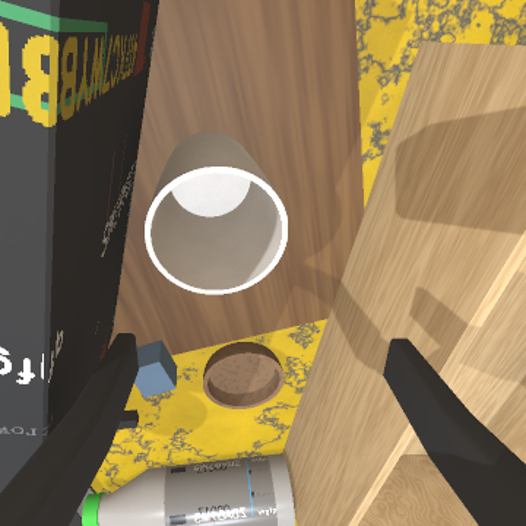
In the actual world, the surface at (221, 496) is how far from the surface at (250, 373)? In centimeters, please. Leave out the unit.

12

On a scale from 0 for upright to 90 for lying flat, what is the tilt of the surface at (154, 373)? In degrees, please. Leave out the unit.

89

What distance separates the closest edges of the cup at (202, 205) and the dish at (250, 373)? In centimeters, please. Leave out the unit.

10

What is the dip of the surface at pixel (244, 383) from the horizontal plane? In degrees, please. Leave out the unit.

0

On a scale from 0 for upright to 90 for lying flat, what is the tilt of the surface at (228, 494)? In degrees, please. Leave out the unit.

23

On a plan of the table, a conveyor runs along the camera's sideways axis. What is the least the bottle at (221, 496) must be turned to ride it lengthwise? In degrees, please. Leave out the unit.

0

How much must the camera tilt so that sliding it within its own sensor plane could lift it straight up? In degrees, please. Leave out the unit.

57

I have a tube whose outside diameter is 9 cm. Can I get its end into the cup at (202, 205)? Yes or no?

No

